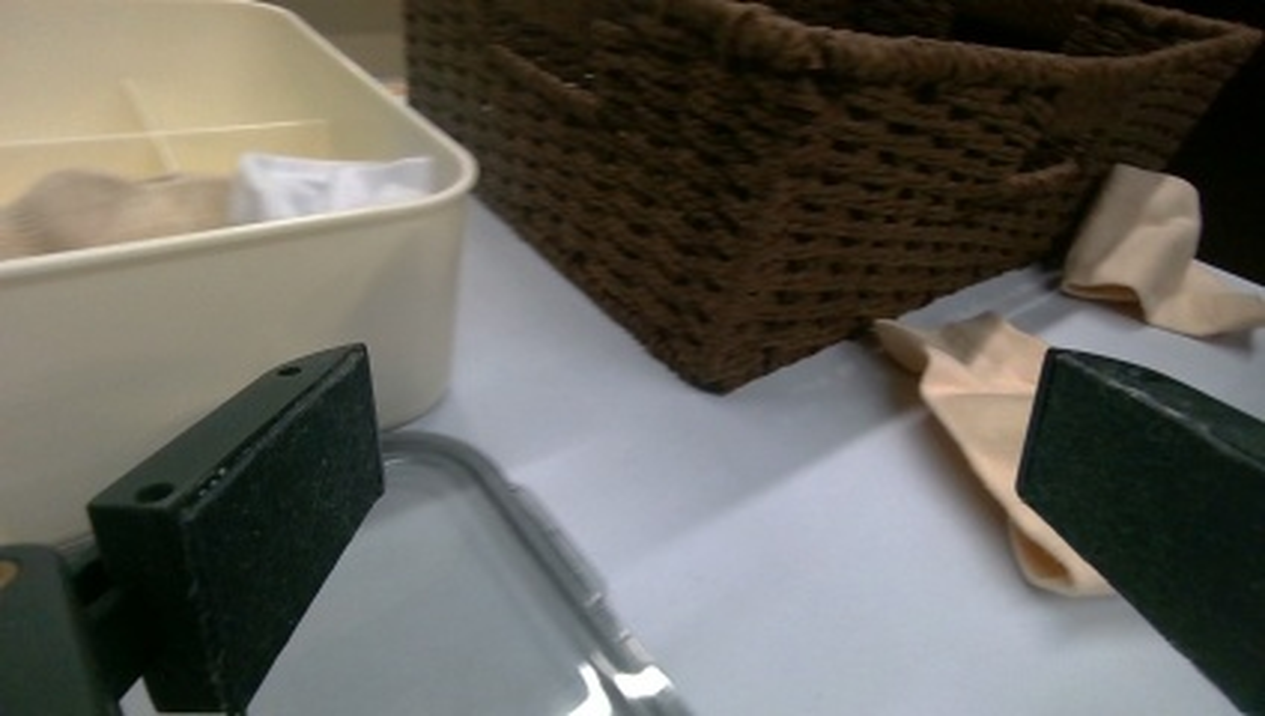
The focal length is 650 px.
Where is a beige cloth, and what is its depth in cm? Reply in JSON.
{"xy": [1132, 258], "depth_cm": 32.7}
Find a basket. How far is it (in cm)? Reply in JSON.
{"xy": [789, 162], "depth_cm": 17.5}
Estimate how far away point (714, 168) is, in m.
0.196
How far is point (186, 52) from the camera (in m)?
0.261
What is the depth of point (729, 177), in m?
0.192
